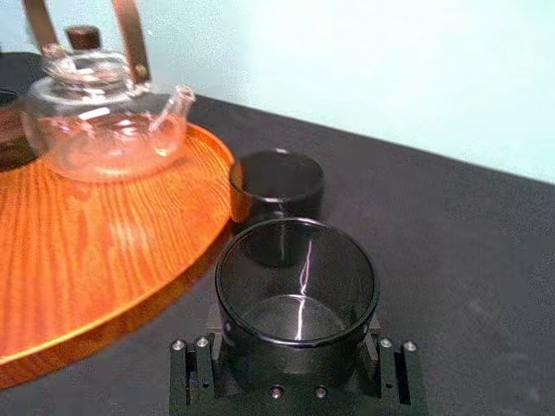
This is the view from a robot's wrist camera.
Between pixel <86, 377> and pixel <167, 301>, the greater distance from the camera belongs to pixel <167, 301>.
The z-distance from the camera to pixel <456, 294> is 22.2 cm.
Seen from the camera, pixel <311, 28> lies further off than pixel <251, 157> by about 14.3 cm.
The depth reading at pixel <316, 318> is 18.8 cm.
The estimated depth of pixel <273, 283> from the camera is 19.4 cm.
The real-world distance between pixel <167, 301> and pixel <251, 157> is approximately 11.4 cm.
